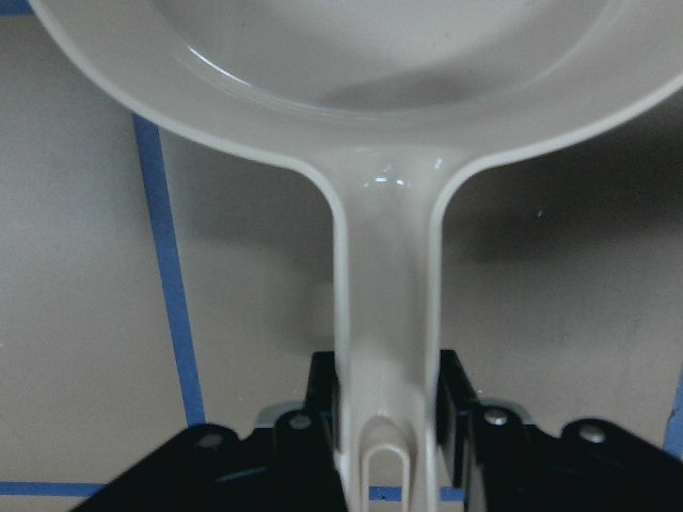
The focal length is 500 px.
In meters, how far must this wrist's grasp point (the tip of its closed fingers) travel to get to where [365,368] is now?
0.009

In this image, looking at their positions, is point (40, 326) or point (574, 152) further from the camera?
point (40, 326)

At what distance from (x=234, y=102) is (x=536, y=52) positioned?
4.36 inches

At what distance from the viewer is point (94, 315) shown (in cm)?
23.1

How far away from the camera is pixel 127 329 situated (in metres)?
0.233

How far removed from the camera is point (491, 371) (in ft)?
0.764

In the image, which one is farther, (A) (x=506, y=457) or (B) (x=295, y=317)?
(B) (x=295, y=317)

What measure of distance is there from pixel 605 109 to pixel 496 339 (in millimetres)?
118

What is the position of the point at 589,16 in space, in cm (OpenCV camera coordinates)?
(8.4, -8.4, 17.5)

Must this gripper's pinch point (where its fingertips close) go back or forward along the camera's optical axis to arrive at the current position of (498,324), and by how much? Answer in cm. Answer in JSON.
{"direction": "forward", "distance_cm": 6.5}

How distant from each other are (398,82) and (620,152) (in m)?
0.092

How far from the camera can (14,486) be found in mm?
270

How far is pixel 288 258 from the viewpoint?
217mm

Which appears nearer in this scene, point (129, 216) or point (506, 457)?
point (506, 457)

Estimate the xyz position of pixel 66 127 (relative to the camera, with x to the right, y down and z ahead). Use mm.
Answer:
(-115, -52, 202)

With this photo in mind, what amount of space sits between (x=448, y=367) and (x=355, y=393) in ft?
0.101

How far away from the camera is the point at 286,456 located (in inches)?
3.74

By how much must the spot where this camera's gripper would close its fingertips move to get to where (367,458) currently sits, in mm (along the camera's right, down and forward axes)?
(-6, 24, -6)

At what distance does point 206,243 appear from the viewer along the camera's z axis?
21.7cm

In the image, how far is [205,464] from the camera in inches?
3.80

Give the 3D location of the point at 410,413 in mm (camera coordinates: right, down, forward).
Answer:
(18, 49, 154)

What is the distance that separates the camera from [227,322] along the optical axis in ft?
0.753

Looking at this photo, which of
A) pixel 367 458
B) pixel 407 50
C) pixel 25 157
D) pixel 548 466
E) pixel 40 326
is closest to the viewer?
pixel 548 466

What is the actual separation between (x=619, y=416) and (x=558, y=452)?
0.545 ft

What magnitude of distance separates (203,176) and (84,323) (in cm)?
9.4

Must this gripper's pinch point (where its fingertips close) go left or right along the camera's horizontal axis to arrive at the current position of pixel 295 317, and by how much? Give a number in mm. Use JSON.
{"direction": "left", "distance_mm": 37}

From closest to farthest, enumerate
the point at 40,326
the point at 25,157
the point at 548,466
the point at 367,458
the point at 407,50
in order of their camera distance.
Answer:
the point at 548,466, the point at 367,458, the point at 407,50, the point at 25,157, the point at 40,326
